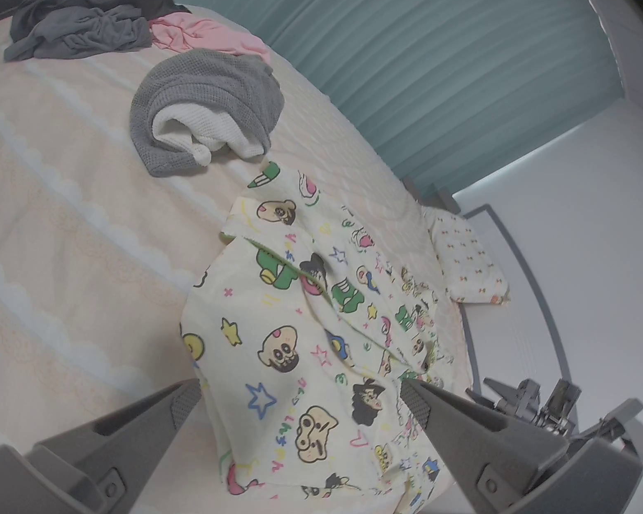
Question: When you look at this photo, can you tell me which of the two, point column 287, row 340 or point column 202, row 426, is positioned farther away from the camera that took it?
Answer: Point column 287, row 340 is more distant.

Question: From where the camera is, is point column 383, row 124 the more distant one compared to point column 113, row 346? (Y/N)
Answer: Y.

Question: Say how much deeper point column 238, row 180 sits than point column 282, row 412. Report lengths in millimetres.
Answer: Close to 89 mm.

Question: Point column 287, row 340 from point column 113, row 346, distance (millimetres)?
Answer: I'd say 135 mm.

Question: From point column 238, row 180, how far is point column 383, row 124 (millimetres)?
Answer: Estimated: 1457 mm.

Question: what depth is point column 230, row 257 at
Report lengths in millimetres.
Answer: About 160 mm.

